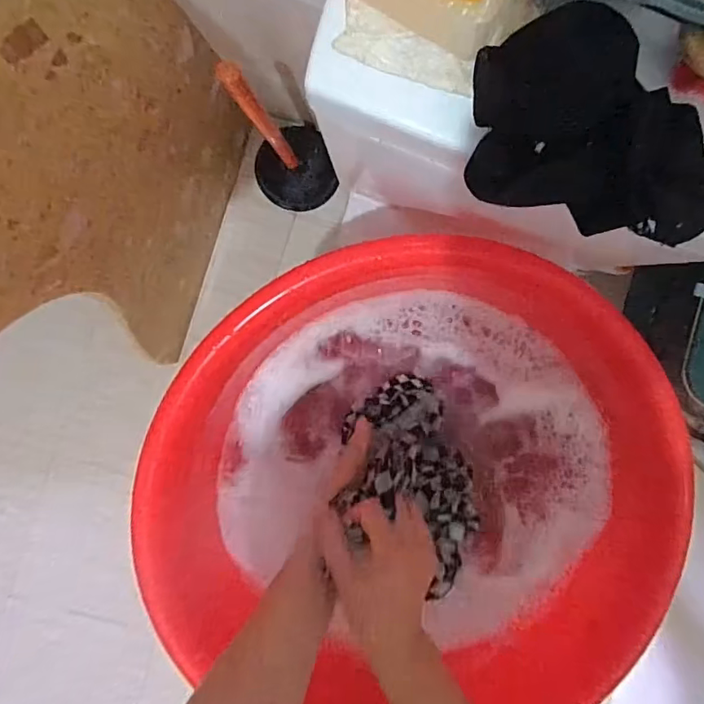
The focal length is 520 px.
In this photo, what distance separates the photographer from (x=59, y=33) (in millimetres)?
481

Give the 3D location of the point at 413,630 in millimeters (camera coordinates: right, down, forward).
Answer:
(56, 220, 440)

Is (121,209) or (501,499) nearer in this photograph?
(501,499)

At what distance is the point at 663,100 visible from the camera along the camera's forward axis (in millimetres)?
281

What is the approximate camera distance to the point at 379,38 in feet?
1.009

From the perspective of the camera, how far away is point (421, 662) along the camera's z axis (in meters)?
0.433

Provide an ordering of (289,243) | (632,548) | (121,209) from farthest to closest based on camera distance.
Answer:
(289,243)
(121,209)
(632,548)

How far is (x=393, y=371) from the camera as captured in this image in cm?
60.4

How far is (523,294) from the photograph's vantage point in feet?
1.653

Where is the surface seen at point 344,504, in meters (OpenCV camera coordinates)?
(0.000, 0.132, 0.483)

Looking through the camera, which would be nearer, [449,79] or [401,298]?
[449,79]

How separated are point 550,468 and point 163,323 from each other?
0.673m

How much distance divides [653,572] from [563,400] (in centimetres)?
19.5

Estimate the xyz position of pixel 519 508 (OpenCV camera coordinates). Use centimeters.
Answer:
(20.2, 18.1, 60.4)

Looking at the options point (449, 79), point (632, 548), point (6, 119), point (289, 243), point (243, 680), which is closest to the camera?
point (449, 79)

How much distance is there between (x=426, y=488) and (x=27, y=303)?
453 mm

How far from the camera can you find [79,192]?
1.952ft

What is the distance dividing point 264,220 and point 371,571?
77.7cm

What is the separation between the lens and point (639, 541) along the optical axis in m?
0.538

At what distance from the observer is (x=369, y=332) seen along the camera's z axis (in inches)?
23.52

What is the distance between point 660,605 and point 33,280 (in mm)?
724

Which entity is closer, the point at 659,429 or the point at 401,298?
the point at 659,429

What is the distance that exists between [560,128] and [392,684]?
426 millimetres
